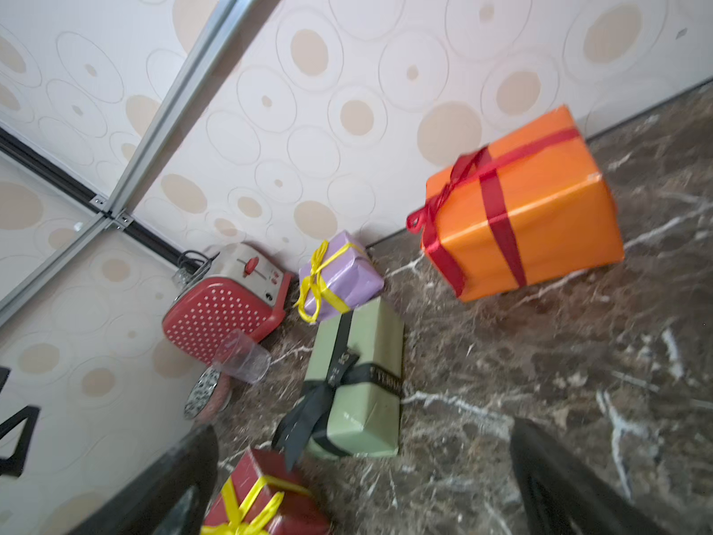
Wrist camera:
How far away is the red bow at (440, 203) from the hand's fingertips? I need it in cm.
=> 31.2cm
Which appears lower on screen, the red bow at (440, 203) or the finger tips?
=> the finger tips
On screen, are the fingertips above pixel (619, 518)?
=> yes
